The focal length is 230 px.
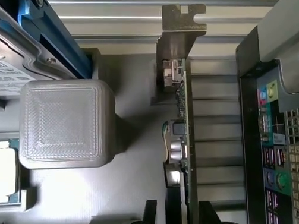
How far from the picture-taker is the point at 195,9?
0.325 ft

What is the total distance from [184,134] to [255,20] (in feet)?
0.541

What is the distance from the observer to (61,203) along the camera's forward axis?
0.671ft

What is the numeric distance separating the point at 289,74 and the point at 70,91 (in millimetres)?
149

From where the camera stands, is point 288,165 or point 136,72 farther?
point 136,72

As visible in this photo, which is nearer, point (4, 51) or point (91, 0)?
point (4, 51)

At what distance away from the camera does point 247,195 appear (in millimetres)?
198

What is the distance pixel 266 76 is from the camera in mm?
187

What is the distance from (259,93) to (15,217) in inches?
9.32

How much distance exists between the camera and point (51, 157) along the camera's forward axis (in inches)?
2.85

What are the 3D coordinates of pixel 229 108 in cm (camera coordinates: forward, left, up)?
(22.1, -7.6, 0.3)

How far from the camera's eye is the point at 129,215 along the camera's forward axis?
0.204m

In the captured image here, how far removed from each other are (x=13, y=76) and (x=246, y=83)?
7.08 inches

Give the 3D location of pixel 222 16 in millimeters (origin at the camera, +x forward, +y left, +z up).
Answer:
(233, -73, 95)

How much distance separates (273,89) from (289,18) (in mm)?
59

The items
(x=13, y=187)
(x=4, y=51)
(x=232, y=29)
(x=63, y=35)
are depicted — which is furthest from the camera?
(x=232, y=29)

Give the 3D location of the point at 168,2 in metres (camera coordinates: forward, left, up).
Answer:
(0.236, -0.019, 0.110)

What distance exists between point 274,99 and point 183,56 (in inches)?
3.67

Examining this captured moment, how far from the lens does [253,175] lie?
0.197 metres

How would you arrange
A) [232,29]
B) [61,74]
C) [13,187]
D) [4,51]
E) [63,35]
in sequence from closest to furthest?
[4,51] → [63,35] → [61,74] → [13,187] → [232,29]

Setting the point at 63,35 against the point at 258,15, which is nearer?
the point at 63,35

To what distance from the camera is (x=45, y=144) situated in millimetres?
73

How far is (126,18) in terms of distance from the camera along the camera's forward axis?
9.20 inches
